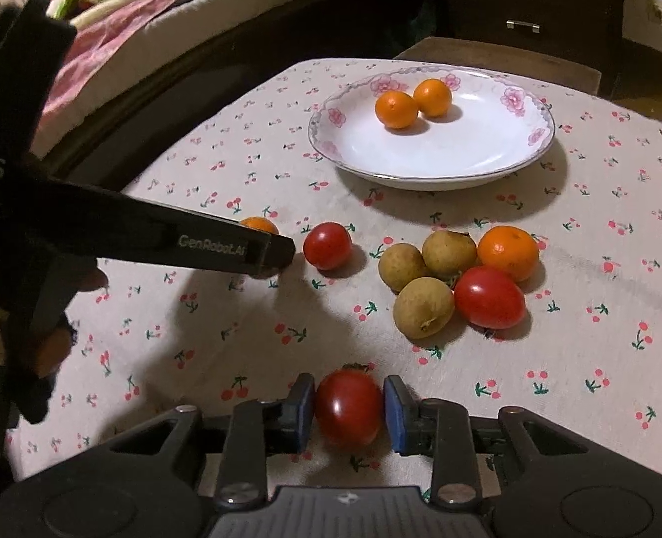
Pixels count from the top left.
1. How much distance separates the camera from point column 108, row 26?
That's 0.313 meters.
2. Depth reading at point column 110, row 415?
That's 0.193 meters.
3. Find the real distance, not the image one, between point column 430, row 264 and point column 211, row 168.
It's about 0.238 meters.
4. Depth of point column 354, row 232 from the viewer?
Looks like 0.237 meters.
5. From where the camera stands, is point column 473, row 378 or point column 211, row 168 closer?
Going with point column 473, row 378.
